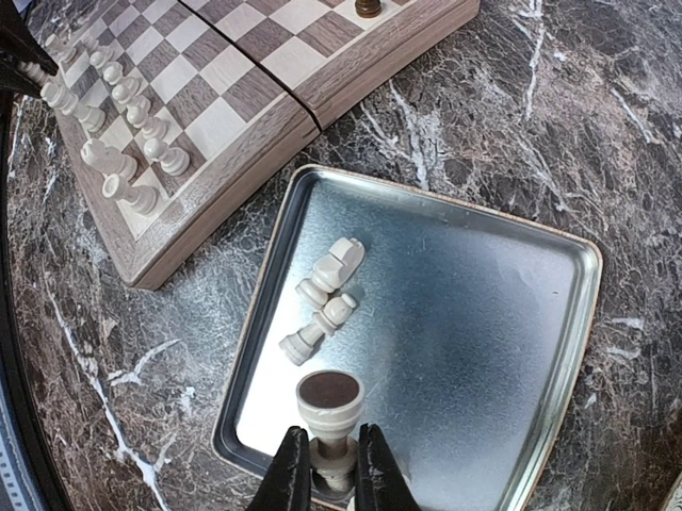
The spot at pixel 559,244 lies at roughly 163 millimetres from the camera.
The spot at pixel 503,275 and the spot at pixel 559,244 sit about 35 millimetres from each other.
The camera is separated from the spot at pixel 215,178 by 186 millimetres.
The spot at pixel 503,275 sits 171 millimetres from the camera.
